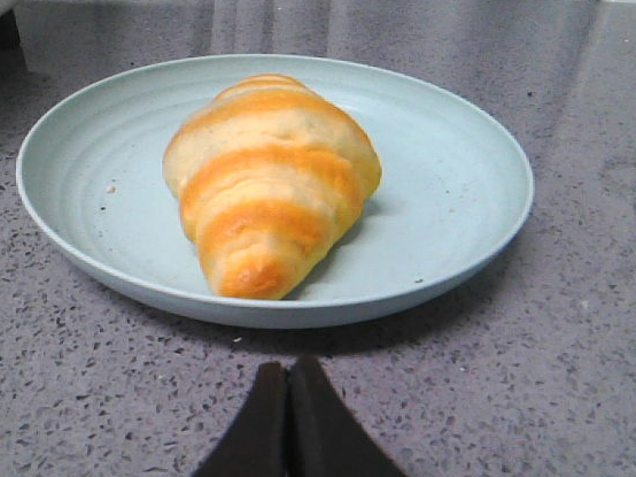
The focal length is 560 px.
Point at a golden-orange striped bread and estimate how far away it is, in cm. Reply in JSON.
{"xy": [265, 182], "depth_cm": 19.4}
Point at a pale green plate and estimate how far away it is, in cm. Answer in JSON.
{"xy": [459, 216], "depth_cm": 23.9}
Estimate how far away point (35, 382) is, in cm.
17.1
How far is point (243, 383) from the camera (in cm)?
17.6
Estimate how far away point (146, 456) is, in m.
0.154
